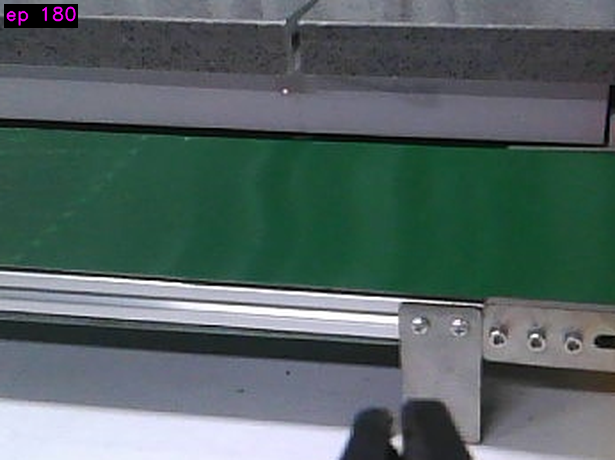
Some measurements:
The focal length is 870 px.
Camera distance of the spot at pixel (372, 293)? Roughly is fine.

35 centimeters

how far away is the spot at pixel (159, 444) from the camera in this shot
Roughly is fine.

38 centimeters

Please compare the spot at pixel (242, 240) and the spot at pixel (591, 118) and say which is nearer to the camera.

The spot at pixel (242, 240)

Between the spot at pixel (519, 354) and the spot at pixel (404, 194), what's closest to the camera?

The spot at pixel (519, 354)

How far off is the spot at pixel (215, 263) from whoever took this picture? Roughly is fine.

37 centimeters

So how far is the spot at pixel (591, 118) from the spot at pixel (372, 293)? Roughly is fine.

34 centimeters

